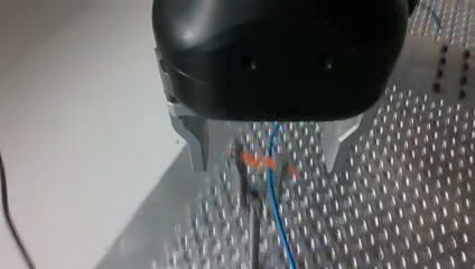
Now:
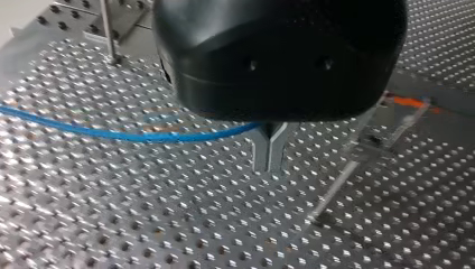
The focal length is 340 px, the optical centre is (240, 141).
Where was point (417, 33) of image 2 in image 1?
out of view
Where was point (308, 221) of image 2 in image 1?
out of view
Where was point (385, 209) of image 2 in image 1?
out of view
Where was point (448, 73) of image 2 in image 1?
out of view
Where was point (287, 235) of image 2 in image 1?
out of view
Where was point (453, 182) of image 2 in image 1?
out of view
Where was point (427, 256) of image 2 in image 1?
out of view
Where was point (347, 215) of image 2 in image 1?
out of view
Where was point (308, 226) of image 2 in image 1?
out of view
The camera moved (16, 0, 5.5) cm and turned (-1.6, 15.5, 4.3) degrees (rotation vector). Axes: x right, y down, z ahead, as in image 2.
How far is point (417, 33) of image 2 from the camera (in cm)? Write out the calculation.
Match in image 1: out of view, so can't triangulate
Depth by eye ≈ 58.4 cm
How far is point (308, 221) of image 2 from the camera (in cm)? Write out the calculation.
Match in image 1: out of view, so can't triangulate
Depth by eye ≈ 33.4 cm
